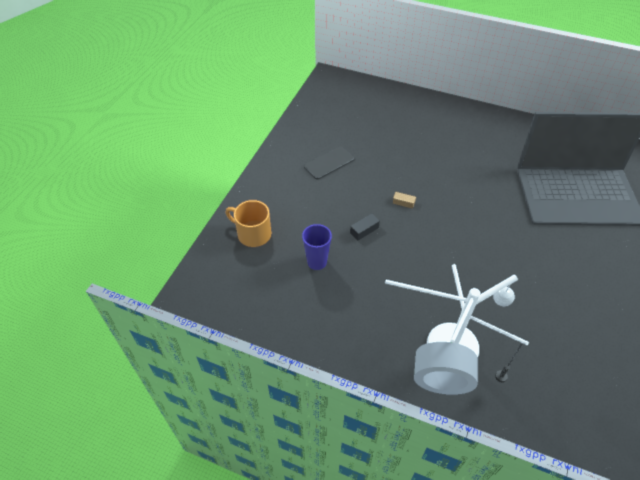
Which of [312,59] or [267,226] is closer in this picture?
[267,226]

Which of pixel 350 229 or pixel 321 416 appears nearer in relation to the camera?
pixel 321 416

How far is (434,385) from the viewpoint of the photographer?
3.259ft

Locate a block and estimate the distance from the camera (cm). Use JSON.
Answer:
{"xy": [404, 200], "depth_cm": 148.4}

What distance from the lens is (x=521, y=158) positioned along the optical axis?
1545 millimetres

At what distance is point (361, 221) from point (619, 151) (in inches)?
29.70

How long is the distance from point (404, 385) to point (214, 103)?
2212 millimetres

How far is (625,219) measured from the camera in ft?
4.777

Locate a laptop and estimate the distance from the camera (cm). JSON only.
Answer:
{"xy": [579, 169], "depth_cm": 157.0}

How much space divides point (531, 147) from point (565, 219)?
22.0 cm

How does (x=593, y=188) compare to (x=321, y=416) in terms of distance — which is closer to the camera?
(x=321, y=416)

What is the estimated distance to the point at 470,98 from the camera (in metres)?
1.787

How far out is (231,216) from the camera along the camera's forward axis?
4.708 feet

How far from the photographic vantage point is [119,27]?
3435mm

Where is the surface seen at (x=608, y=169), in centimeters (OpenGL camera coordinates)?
(82.3, 20.1, -156.9)

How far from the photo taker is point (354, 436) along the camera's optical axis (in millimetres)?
1101

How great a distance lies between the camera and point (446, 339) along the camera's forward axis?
4.056 feet

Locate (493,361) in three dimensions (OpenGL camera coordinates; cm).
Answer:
(38.4, -26.9, -121.9)

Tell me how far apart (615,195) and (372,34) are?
2.850ft
